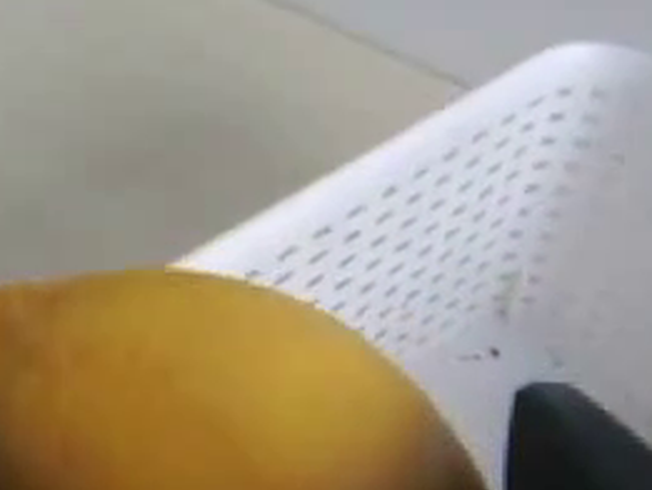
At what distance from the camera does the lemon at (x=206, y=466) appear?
10.0 cm
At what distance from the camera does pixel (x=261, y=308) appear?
11.6 cm
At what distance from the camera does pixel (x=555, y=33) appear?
38.6 cm
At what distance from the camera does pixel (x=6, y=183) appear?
35.6 cm
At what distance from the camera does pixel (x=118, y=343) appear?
10.8 cm
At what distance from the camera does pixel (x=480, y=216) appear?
30.2 cm
